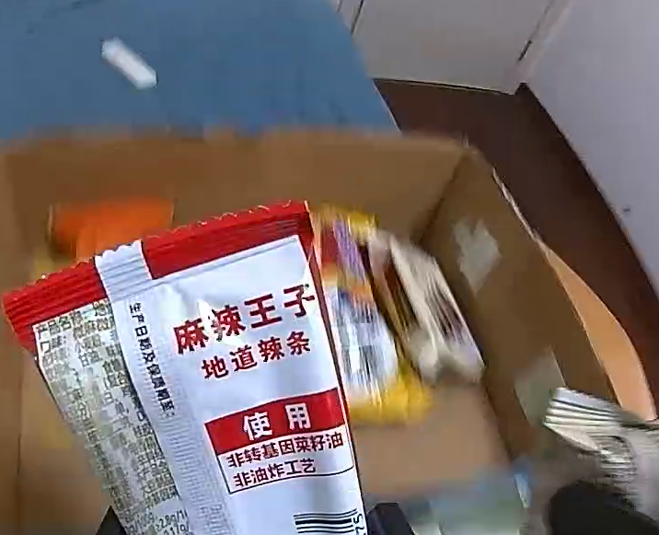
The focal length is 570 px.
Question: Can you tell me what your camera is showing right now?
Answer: A red and white snack packet with Chinese writing is held up close above an open cardboard box containing other colourful packages, with a blue surface behind it.

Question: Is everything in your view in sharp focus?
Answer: No, the background is blurry.

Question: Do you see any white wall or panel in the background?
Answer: Yes, at the upper right.

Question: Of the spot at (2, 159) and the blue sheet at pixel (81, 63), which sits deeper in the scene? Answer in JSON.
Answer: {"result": "blue sheet at pixel (81, 63)"}

